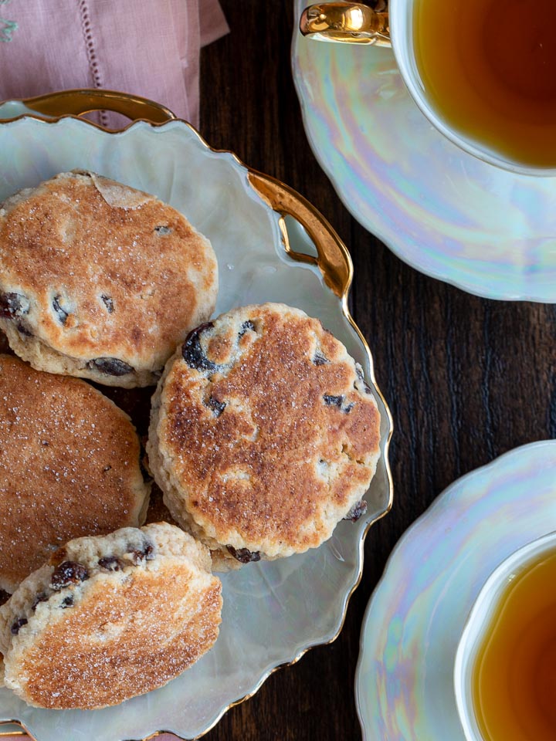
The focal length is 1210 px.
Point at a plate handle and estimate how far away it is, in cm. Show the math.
Location: (99, 103)
Opposite edges: (22, 100), (174, 116)
Size in pixels = √((174 - 22)² + (116 - 100)²) = 153 px
Actual size ≈ 4.4 cm
Depth = focal length · actual size / size in pixels = 1210 · 4.4 / 153 = 34.8 cm
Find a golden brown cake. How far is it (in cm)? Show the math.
Location: (262, 433)
Opposite edges: (258, 558), (267, 303)
Size in pixels = √((267 - 258)² + (558 - 303)²) = 255 px
Actual size ≈ 6.9 cm
Depth = focal length · actual size / size in pixels = 1210 · 6.9 / 255 = 32.7 cm
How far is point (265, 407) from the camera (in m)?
0.33
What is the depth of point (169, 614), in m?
0.32
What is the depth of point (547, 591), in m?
0.35
